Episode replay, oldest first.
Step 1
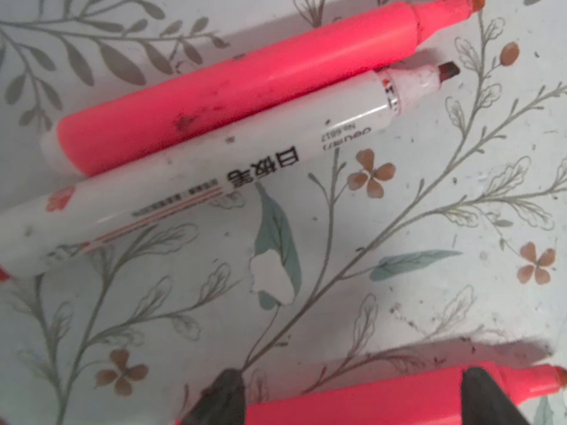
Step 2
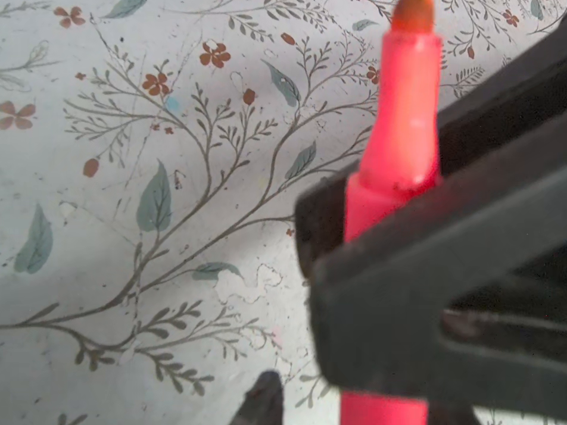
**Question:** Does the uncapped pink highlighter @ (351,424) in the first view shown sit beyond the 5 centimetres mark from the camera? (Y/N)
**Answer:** Y.

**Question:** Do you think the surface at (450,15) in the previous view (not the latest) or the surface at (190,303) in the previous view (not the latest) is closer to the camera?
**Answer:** The surface at (450,15) in the previous view (not the latest).

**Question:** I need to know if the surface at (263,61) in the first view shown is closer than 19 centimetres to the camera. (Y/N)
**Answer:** Y.

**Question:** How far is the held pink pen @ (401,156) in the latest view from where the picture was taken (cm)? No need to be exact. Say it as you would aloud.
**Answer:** Six centimetres.

